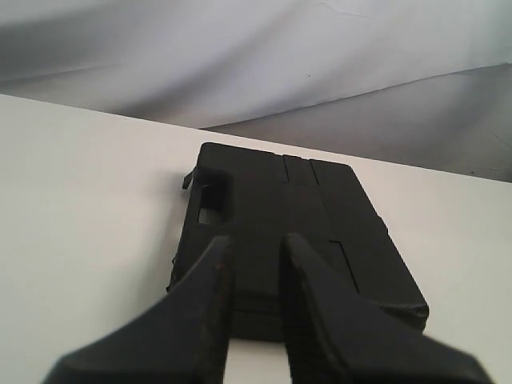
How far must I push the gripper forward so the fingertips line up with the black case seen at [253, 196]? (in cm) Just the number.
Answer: 28.0
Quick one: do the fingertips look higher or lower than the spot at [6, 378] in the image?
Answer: higher
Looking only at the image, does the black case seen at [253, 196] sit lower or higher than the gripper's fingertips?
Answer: higher
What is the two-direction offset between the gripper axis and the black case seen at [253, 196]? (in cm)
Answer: left 0.3, down 9.6
